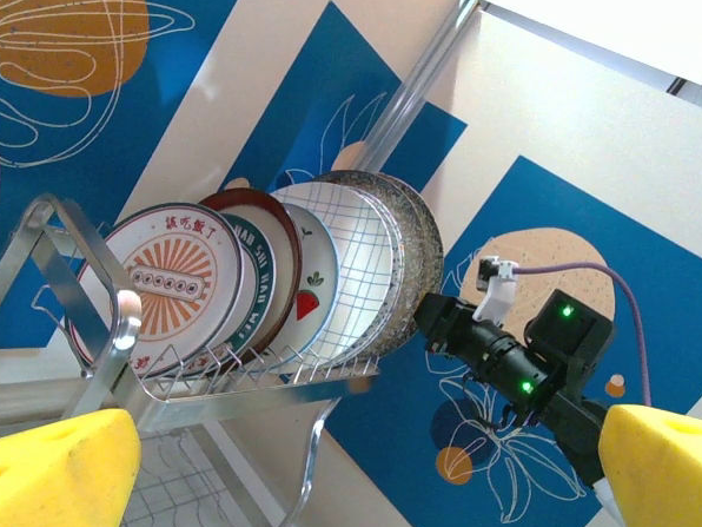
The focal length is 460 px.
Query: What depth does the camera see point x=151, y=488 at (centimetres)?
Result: 66.3 centimetres
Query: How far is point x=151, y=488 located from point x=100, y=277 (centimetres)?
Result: 44.6 centimetres
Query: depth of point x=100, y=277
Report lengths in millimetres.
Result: 356 millimetres
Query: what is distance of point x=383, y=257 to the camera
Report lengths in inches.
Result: 21.3 inches
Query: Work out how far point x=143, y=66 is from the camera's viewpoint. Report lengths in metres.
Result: 0.520 metres
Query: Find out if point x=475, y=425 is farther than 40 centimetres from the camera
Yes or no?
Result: yes
